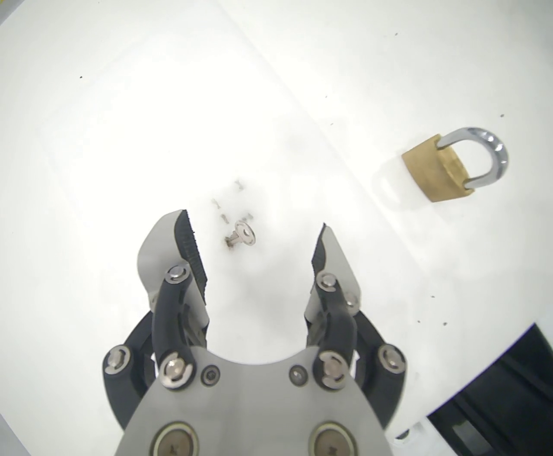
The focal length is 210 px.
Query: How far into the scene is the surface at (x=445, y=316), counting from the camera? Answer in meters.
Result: 0.155 m
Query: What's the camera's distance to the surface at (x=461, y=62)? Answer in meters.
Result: 0.154 m
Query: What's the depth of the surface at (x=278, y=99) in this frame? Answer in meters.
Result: 0.163 m
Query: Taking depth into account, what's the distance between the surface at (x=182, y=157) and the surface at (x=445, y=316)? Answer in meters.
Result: 0.247 m
